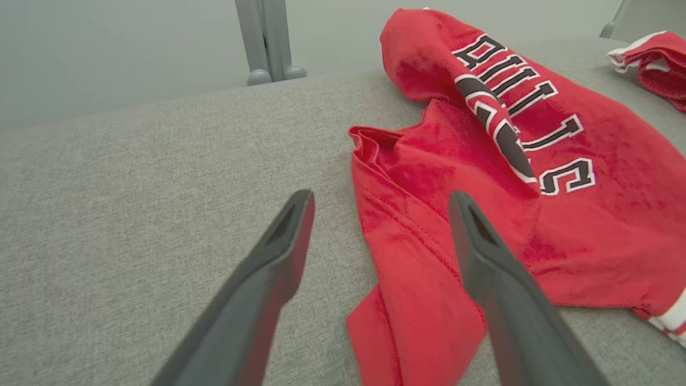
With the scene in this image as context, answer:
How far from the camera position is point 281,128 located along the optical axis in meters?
0.27

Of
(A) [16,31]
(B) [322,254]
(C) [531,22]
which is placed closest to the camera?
(B) [322,254]

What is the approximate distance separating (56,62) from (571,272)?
0.65 m

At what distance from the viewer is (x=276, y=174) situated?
0.750 ft

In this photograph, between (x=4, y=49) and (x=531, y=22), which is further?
(x=531, y=22)

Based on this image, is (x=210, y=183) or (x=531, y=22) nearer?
(x=210, y=183)

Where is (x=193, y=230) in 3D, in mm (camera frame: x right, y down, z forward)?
(-84, 21, 197)

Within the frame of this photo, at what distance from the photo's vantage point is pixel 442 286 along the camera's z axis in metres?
0.15

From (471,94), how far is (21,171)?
1.014ft

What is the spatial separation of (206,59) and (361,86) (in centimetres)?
35.4

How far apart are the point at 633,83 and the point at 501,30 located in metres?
0.49

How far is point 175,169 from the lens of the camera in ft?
0.77

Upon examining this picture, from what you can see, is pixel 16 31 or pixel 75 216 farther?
pixel 16 31

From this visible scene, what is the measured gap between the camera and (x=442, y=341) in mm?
133

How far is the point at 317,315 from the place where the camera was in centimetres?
16.3

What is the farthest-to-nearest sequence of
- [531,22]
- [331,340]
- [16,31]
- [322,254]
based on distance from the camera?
[531,22] > [16,31] > [322,254] > [331,340]

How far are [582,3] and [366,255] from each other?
101.3cm

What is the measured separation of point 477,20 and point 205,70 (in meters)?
0.57

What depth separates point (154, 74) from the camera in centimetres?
54.4

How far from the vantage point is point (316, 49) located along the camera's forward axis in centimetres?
61.8

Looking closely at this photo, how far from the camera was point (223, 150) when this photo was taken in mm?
248

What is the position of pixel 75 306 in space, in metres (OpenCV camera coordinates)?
(-0.128, 0.055, 0.168)

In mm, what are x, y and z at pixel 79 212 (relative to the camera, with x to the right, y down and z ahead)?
(-157, 11, 208)
